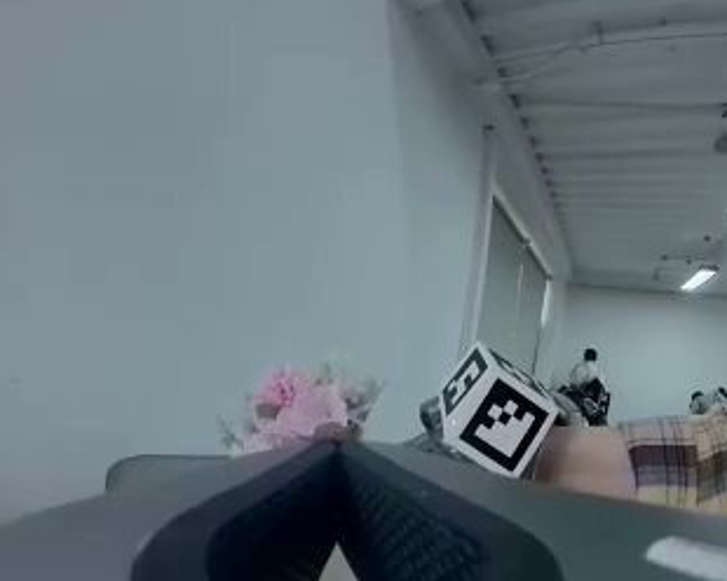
What's the depth of pixel (195, 242) in this frame?
[a] 62.8 centimeters [b] 95.7 centimeters
-> a
What's the depth of pixel (43, 322) in this frame?
[a] 84.0 centimeters [b] 42.0 centimeters [c] 335.5 centimeters [d] 167.9 centimeters
-> b
What's the depth of pixel (350, 333) in this frame?
[a] 103.7 centimeters [b] 162.8 centimeters
-> a
What's the depth of pixel (660, 298) in this frame?
[a] 390.9 centimeters [b] 211.1 centimeters [c] 723.9 centimeters
-> a
What's the depth of pixel (141, 221) in this frame?
[a] 53.8 centimeters [b] 99.6 centimeters
-> a
What's the depth of pixel (277, 235) in this frame?
[a] 158.4 centimeters [b] 318.2 centimeters [c] 78.8 centimeters [d] 39.2 centimeters
-> c
Determine the distance from pixel (660, 298) to pixel (350, 333).
[a] 482.7 centimeters [b] 680.6 centimeters [c] 342.4 centimeters [d] 242.8 centimeters
-> a
Could you work out the distance between pixel (50, 390) and pixel (277, 235)?
[a] 54.8 centimeters [b] 90.6 centimeters
-> a
